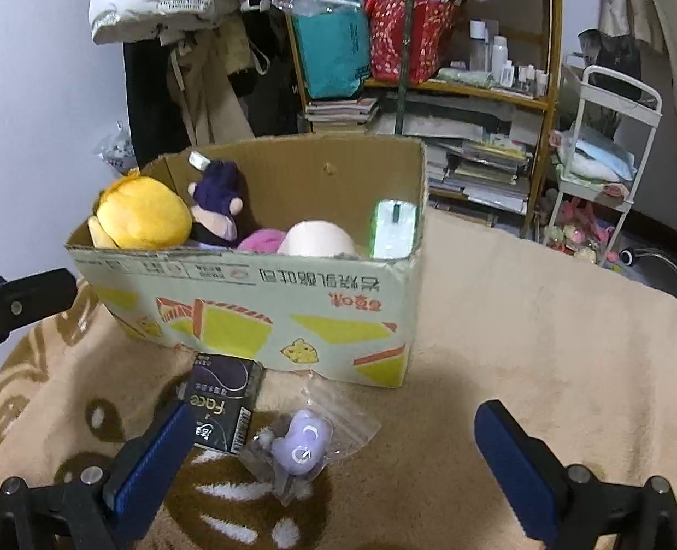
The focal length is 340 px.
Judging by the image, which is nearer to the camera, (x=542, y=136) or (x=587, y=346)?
(x=587, y=346)

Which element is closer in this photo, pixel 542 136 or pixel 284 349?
pixel 284 349

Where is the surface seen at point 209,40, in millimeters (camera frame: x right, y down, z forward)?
(-362, -682, 741)

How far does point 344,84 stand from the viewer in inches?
31.39

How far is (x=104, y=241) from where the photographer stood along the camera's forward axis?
19.1 cm

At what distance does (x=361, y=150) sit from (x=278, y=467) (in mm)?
232

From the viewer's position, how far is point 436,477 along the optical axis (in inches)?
6.62

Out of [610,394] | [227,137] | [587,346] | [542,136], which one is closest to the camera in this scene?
[610,394]

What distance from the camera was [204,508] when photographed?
0.541 ft

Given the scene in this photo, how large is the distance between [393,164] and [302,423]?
0.197 m

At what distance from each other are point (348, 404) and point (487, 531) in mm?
122

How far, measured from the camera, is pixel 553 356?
0.214m

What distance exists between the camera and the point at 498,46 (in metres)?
0.671

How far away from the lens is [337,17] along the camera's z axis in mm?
642

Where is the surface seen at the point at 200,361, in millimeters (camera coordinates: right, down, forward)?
(-96, 58, 214)

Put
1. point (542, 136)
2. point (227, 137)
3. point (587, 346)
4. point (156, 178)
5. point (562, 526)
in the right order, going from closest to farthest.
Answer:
1. point (562, 526)
2. point (587, 346)
3. point (156, 178)
4. point (542, 136)
5. point (227, 137)

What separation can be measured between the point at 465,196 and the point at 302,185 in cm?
76.8

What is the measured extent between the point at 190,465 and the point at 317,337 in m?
0.129

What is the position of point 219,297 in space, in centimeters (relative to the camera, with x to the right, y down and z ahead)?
(-6.6, 1.2, 17.9)

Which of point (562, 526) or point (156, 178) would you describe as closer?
point (562, 526)

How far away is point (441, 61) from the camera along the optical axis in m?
0.752

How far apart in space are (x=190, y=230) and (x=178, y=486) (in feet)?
0.663

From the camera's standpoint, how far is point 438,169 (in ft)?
3.014
